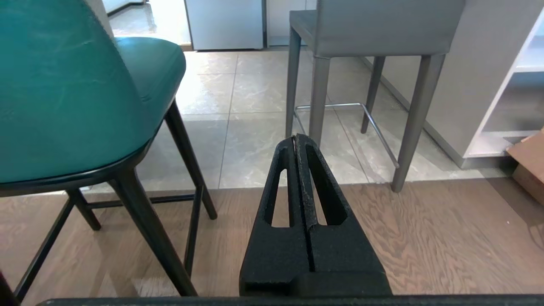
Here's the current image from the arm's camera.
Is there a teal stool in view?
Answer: yes
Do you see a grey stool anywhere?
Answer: yes
